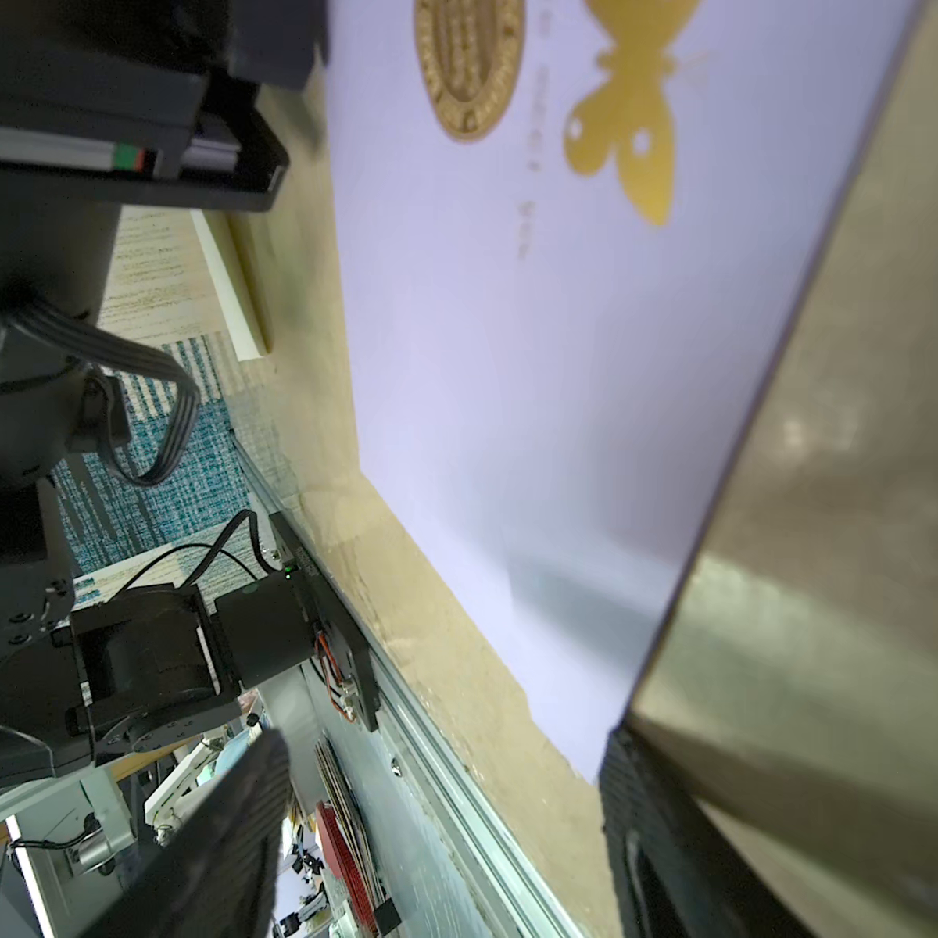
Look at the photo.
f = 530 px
**If a sideways scanning beam hits the gold butterfly near column 622, row 119 after the round gold seal near column 470, row 34, is it travelling toward the right or left?**
right

**If a tool sweeps the round gold seal near column 470, row 34 rightward in the camera image, does the round gold seal near column 470, row 34 get closer to the gold butterfly near column 622, row 119?**
yes

